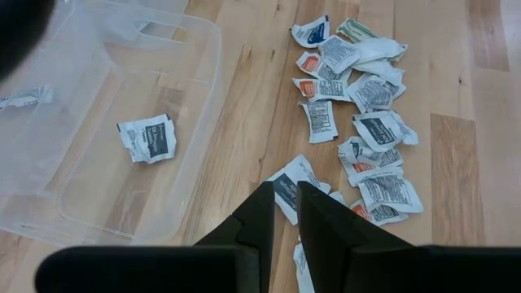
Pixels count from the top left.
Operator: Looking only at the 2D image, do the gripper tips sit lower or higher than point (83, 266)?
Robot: Higher
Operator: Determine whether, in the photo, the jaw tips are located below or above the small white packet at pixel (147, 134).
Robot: Below
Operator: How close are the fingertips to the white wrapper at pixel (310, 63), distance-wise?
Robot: 0.229m
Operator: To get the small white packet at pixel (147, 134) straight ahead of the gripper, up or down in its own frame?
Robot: Down
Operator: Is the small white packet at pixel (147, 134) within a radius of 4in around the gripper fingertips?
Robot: No
